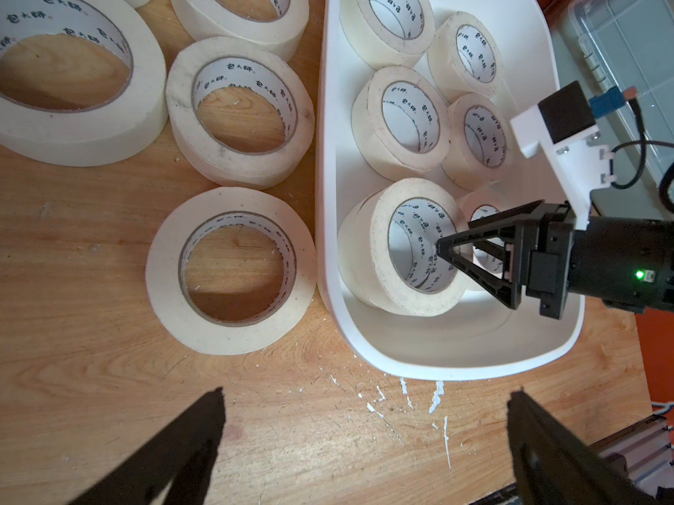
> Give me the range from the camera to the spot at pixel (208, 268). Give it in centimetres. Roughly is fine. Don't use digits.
Twenty-four centimetres.
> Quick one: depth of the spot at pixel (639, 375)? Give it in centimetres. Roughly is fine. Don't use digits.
Fifty-one centimetres.
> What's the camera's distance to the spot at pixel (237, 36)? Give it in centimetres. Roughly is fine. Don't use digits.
Twenty-four centimetres.
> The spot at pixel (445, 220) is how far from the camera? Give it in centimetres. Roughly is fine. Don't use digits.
Twenty-six centimetres.
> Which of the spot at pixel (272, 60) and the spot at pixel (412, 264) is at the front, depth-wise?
The spot at pixel (272, 60).
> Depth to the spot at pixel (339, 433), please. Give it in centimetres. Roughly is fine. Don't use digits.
Twenty-six centimetres.
